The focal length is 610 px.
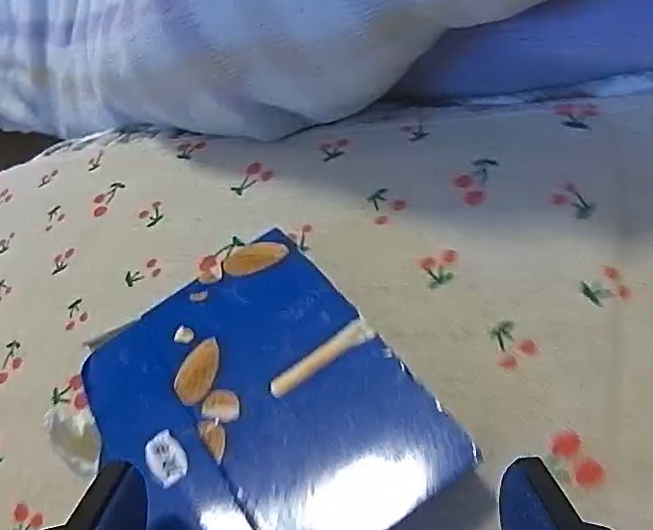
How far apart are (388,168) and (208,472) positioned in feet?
0.387

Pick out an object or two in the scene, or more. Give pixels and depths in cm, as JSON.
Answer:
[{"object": "blue snack wrapper", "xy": [277, 423], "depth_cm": 13.2}]

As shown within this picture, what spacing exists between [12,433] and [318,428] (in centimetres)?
12.3

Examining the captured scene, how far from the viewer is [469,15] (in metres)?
0.158

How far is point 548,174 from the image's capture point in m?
0.177

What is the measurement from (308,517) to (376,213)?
0.103 m

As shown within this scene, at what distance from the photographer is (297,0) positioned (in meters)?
0.160

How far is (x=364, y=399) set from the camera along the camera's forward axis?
0.132 metres

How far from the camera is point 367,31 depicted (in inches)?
6.42

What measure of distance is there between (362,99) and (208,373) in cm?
11.0

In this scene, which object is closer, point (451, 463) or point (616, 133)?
point (451, 463)

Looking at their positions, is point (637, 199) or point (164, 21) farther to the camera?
point (164, 21)

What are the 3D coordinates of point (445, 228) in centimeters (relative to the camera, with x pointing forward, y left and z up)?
(18.0, -3.5, 1.1)

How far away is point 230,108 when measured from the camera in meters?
0.219

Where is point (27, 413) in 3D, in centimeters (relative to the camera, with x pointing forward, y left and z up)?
(19.0, 10.3, -5.0)

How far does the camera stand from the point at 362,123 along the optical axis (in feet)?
0.726

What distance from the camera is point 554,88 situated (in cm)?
19.2

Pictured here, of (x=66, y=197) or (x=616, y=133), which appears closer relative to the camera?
(x=616, y=133)
